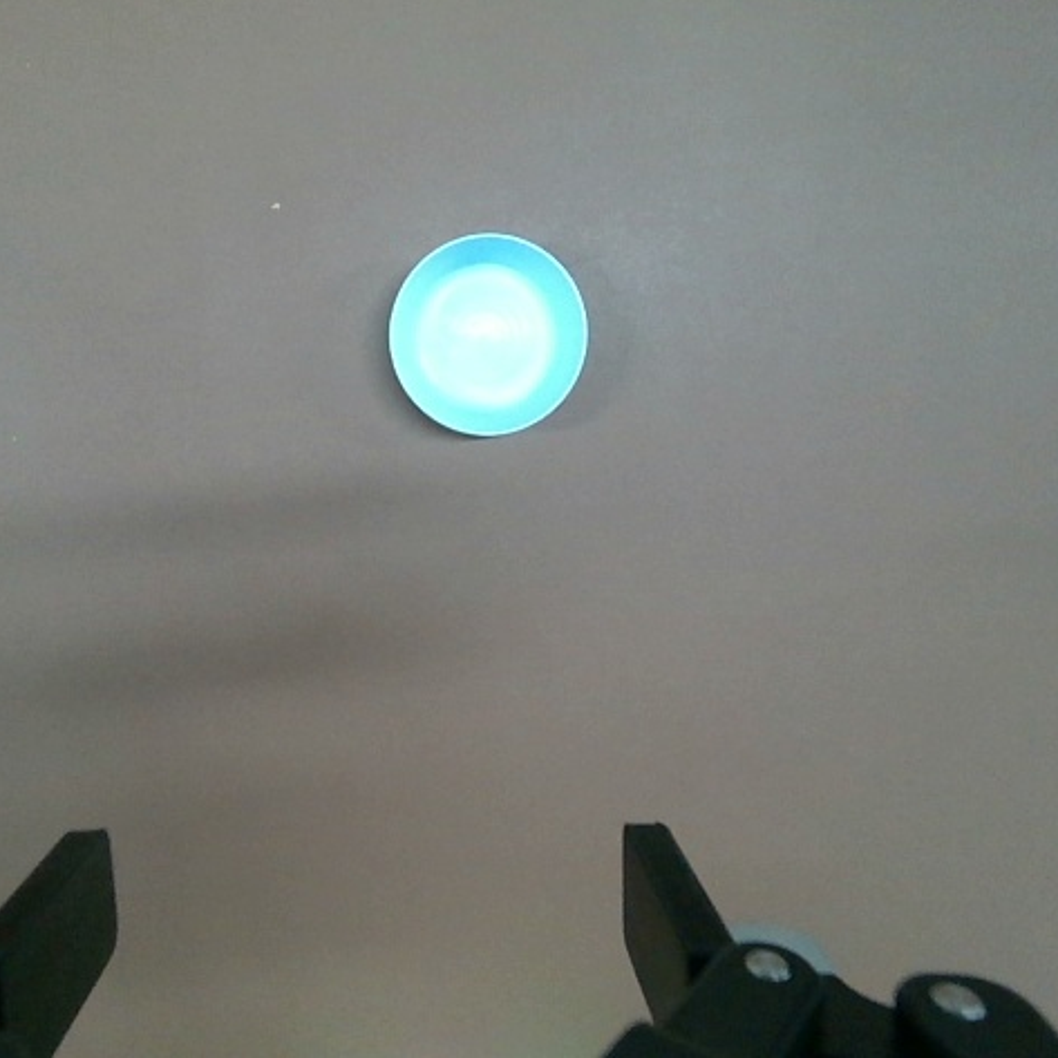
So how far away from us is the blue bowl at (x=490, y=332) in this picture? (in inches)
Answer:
22.1 inches
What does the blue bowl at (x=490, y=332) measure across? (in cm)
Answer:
12.7 centimetres
